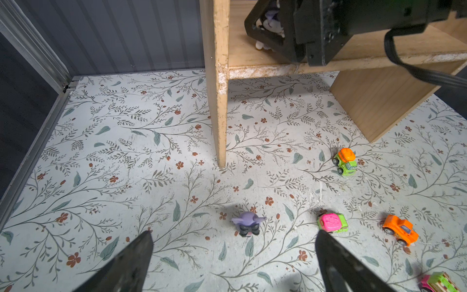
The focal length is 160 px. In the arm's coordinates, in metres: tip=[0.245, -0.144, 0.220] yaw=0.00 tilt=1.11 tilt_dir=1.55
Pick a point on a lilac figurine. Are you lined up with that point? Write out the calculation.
Lilac figurine: at (247, 222)
Going straight down, the gripper lands at: (226, 264)
Gap right in the image ≈ 0.030 m
Gap up in the image ≈ 0.047 m
Image right, in the arm's axes = (cos(yaw), sin(yaw)) = (cos(0.00), sin(0.00)) = (1.000, 0.000)
Image up, in the arm's axes = (-sin(yaw), cos(yaw)) = (0.000, 1.000)
Move = gap right × image right + gap up × image up = 0.030 × (1.000, 0.000) + 0.047 × (0.000, 1.000) = (0.030, 0.047) m
Target = tip + move = (0.245, -0.144) + (0.030, 0.047) = (0.275, -0.097) m
Length of the move = √(0.030² + 0.047²) = 0.056 m
Lined up (within 0.02 m)? 0.056 ≥ 0.02, so no
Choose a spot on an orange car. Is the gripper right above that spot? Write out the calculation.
Orange car: at (396, 226)
Going straight down, the gripper lands at: (226, 264)
Gap right in the image ≈ 0.296 m
Gap up in the image ≈ 0.048 m
Image right, in the arm's axes = (cos(yaw), sin(yaw)) = (cos(0.00), sin(0.00)) = (1.000, 0.000)
Image up, in the arm's axes = (-sin(yaw), cos(yaw)) = (0.000, 1.000)
Move = gap right × image right + gap up × image up = 0.296 × (1.000, 0.000) + 0.048 × (0.000, 1.000) = (0.296, 0.048) m
Target = tip + move = (0.245, -0.144) + (0.296, 0.048) = (0.541, -0.096) m
Length of the move = √(0.296² + 0.048²) = 0.300 m
Lined up (within 0.02 m)? 0.300 ≥ 0.02, so no
